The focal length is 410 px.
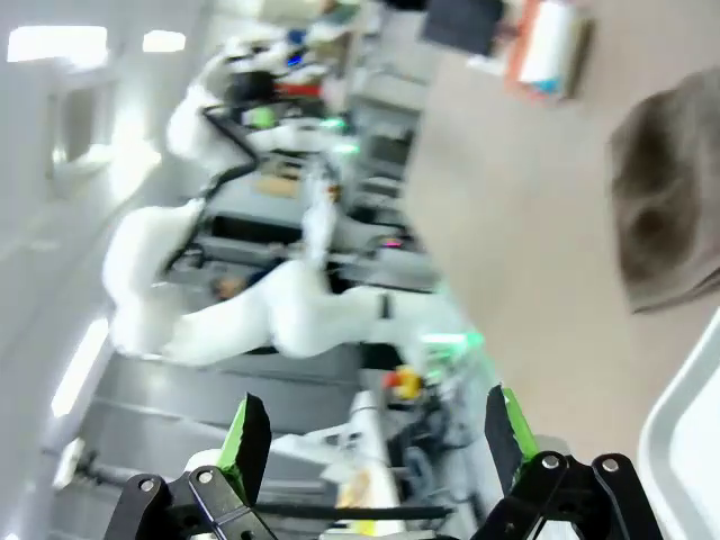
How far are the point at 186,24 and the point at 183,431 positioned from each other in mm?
4048

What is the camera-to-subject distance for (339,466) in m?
0.98

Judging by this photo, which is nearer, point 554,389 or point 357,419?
point 554,389

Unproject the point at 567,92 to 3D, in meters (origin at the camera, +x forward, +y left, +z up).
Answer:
(0.391, -0.234, 0.208)

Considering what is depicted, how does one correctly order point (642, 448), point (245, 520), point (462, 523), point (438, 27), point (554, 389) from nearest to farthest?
point (245, 520), point (642, 448), point (554, 389), point (438, 27), point (462, 523)

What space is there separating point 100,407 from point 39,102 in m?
2.30

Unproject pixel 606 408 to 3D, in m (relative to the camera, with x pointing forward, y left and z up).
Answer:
(0.304, -0.217, -0.115)

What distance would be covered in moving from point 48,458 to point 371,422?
2.56m

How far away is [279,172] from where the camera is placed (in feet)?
9.40

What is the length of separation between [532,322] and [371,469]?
674 mm

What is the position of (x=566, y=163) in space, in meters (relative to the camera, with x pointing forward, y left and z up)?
(0.398, -0.224, 0.124)

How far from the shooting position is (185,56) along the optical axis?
12.722ft

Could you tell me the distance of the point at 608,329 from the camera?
32.1 centimetres

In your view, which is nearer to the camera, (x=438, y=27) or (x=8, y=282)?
(x=438, y=27)

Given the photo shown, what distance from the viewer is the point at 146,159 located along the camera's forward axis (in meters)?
3.60

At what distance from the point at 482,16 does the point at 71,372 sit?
3.26 meters

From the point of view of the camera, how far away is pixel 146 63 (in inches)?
117.25

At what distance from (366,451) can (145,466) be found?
2.44 meters

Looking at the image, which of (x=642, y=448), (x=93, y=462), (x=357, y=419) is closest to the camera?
(x=642, y=448)

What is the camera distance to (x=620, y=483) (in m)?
0.08

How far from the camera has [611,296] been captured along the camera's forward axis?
32.2 centimetres

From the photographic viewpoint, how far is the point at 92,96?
7.361 feet

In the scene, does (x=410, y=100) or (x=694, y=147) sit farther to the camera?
(x=410, y=100)
